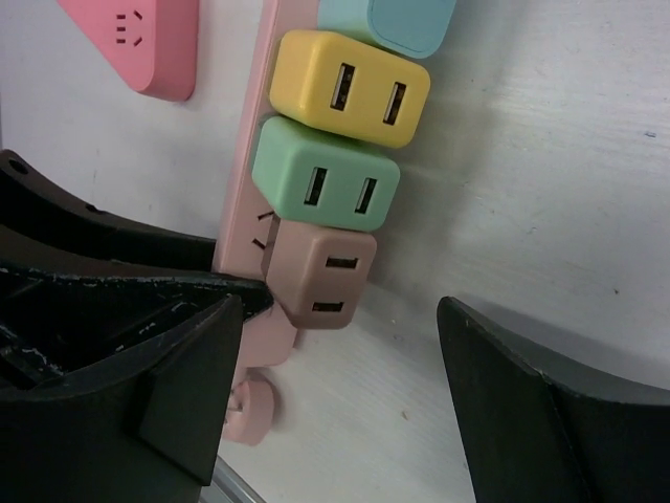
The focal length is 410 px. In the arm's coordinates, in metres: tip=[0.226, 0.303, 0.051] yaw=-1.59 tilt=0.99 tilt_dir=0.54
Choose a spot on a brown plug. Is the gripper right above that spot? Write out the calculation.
Brown plug: at (319, 275)
Spot straight below the gripper: (339, 307)
Offset right in the picture ≈ 0.001 m
Offset up in the picture ≈ 0.013 m
Picture right, in the arm's axes = (cos(yaw), sin(yaw)) = (cos(-1.59), sin(-1.59)) = (-0.019, -1.000)
Picture up, in the arm's axes = (-sin(yaw), cos(yaw)) = (1.000, -0.019)
Move = offset right × picture right + offset up × picture up = 0.001 × (-0.019, -1.000) + 0.013 × (1.000, -0.019) = (0.013, -0.001) m
Goal = tip + move = (0.226, 0.303) + (0.013, -0.001) = (0.239, 0.302) m
Length of the move = √(0.013² + (-0.001)²) = 0.013 m
Lined up (within 0.02 m)? 0.013 < 0.02, so yes
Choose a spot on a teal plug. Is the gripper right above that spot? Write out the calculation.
Teal plug: at (387, 19)
Spot straight below the gripper: (339, 307)
Offset right in the picture ≈ 0.026 m
Offset up in the picture ≈ 0.089 m
Picture right, in the arm's axes = (cos(yaw), sin(yaw)) = (cos(-1.59), sin(-1.59)) = (-0.019, -1.000)
Picture up, in the arm's axes = (-sin(yaw), cos(yaw)) = (1.000, -0.019)
Move = offset right × picture right + offset up × picture up = 0.026 × (-0.019, -1.000) + 0.089 × (1.000, -0.019) = (0.089, -0.028) m
Goal = tip + move = (0.226, 0.303) + (0.089, -0.028) = (0.315, 0.275) m
Length of the move = √(0.089² + (-0.028)²) = 0.093 m
Lined up (within 0.02 m)? 0.093 ≥ 0.02, so no
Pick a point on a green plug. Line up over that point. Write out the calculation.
Green plug: at (330, 189)
Spot straight below the gripper: (339, 307)
Offset right in the picture ≈ 0.009 m (as if seen from straight overhead; perspective puts the point's pixel left of the landing spot)
Offset up in the picture ≈ 0.041 m
Picture right, in the arm's axes = (cos(yaw), sin(yaw)) = (cos(-1.59), sin(-1.59)) = (-0.019, -1.000)
Picture up, in the arm's axes = (-sin(yaw), cos(yaw)) = (1.000, -0.019)
Move = offset right × picture right + offset up × picture up = 0.009 × (-0.019, -1.000) + 0.041 × (1.000, -0.019) = (0.041, -0.010) m
Goal = tip + move = (0.226, 0.303) + (0.041, -0.010) = (0.267, 0.293) m
Length of the move = √(0.041² + (-0.010)²) = 0.042 m
Lined up to begin with (within 0.02 m)? 0.042 ≥ 0.02, so no
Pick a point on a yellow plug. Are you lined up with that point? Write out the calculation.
Yellow plug: at (351, 93)
Spot straight below the gripper: (339, 307)
Offset right in the picture ≈ 0.019 m
Offset up in the picture ≈ 0.067 m
Picture right, in the arm's axes = (cos(yaw), sin(yaw)) = (cos(-1.59), sin(-1.59)) = (-0.019, -1.000)
Picture up, in the arm's axes = (-sin(yaw), cos(yaw)) = (1.000, -0.019)
Move = offset right × picture right + offset up × picture up = 0.019 × (-0.019, -1.000) + 0.067 × (1.000, -0.019) = (0.067, -0.020) m
Goal = tip + move = (0.226, 0.303) + (0.067, -0.020) = (0.293, 0.283) m
Length of the move = √(0.067² + (-0.020)²) = 0.070 m
Lined up (within 0.02 m)? 0.070 ≥ 0.02, so no
